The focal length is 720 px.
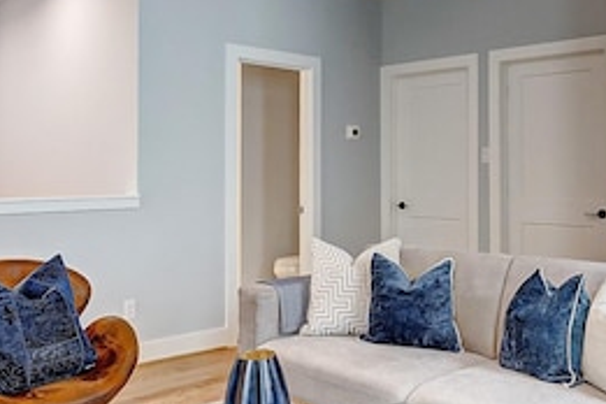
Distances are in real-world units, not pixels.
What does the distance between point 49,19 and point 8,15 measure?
32.6 inches

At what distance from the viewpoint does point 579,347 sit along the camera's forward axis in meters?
2.57

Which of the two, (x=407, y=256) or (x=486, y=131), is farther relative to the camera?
(x=486, y=131)

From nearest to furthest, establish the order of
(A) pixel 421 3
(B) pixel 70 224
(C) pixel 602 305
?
(C) pixel 602 305
(B) pixel 70 224
(A) pixel 421 3

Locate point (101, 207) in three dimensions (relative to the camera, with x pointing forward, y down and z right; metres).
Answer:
(4.50, 0.02, -1.21)

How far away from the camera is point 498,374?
267 centimetres

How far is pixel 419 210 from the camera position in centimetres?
561

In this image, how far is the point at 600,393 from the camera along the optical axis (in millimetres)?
2441

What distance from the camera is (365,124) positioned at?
577 centimetres

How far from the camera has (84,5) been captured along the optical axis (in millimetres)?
5090

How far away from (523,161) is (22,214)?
322 cm

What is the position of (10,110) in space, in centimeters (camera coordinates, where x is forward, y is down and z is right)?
(606, -77, -237)

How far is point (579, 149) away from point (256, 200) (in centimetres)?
270

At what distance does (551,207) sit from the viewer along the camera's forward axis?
15.6 ft

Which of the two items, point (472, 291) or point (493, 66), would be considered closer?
point (472, 291)

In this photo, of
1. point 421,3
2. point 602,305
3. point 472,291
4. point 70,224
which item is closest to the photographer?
point 602,305

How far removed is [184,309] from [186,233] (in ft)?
1.65

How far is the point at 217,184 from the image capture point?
501cm

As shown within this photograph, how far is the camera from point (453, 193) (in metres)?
5.34

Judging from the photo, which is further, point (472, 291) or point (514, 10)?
point (514, 10)

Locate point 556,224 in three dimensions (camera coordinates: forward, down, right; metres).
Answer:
(4.75, 0.14, 1.72)

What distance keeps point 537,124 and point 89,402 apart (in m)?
3.45

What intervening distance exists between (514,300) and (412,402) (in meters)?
0.58
